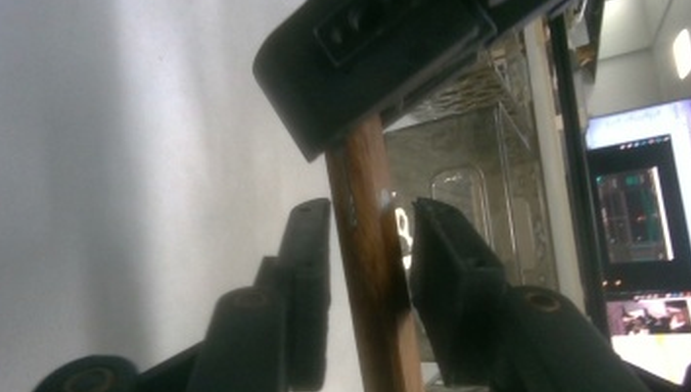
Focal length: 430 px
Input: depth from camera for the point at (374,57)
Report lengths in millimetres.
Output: approx. 61 mm
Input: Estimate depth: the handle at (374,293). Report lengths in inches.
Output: approx. 3.1 in
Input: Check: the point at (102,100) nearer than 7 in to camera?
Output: yes
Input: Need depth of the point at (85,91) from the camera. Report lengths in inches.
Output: approx. 4.3 in
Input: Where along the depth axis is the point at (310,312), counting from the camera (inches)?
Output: approx. 2.8 in
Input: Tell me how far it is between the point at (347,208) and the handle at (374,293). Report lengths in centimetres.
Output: approx. 1.6 cm
